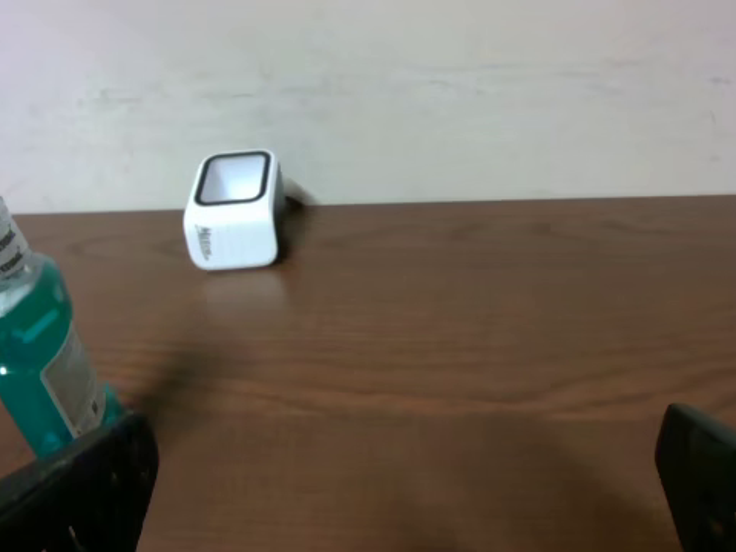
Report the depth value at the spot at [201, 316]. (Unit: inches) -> approx. 17.4 in
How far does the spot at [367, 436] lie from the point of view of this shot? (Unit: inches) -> approx. 12.2 in
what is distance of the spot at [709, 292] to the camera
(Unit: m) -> approx. 0.401 m
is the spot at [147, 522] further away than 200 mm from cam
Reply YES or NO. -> YES
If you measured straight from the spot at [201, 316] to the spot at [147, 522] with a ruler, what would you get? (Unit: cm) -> approx. 19.5 cm
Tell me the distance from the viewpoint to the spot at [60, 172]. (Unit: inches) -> approx. 26.1 in
